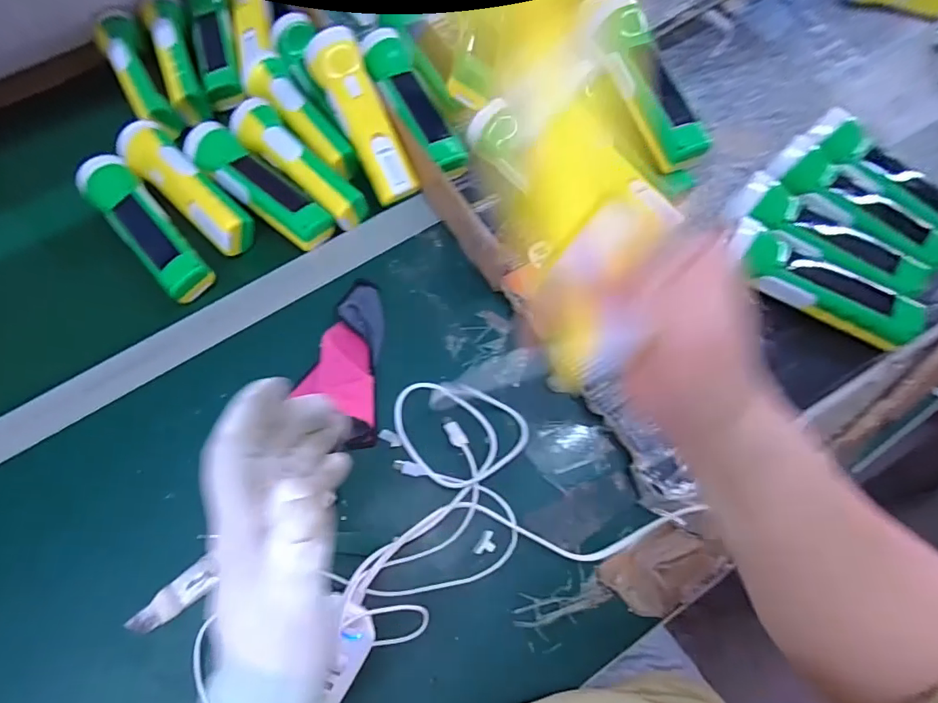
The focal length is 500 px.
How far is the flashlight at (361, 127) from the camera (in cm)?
50.1
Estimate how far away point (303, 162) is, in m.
0.494
